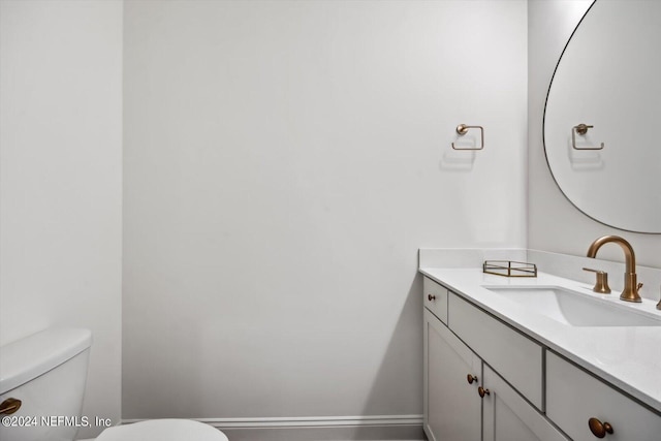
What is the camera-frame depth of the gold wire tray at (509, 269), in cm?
158.3
